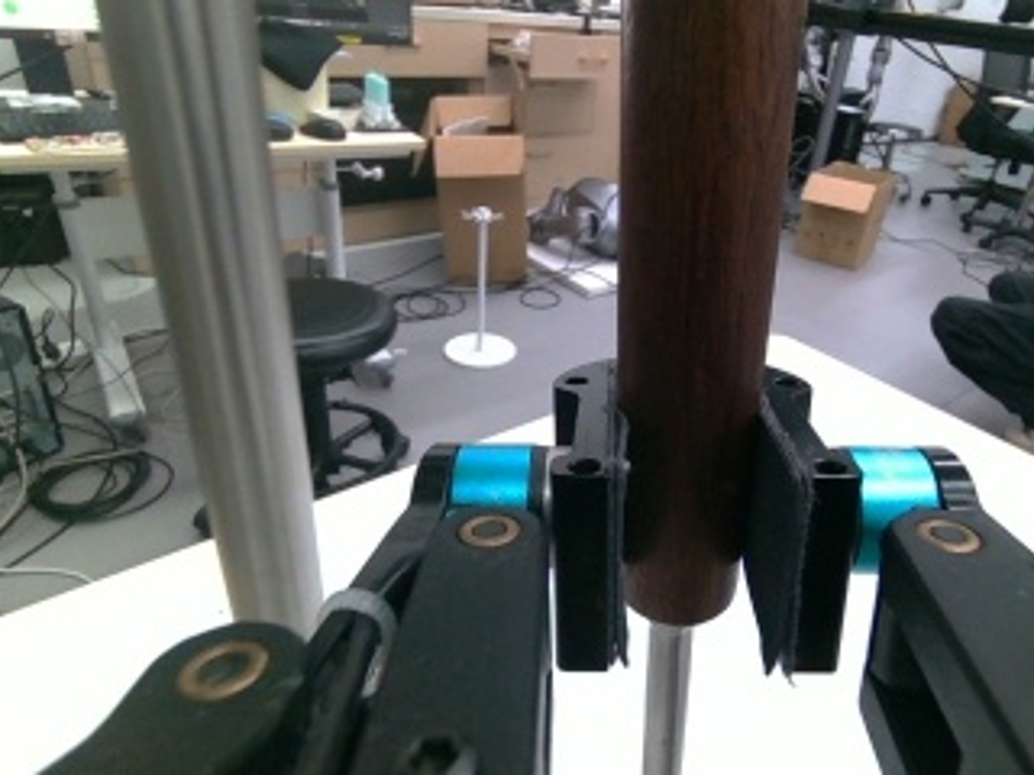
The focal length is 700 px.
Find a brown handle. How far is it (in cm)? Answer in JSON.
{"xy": [709, 66], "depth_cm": 7.4}
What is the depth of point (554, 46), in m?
2.644
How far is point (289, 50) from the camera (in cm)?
152.1
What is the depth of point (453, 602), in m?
0.060
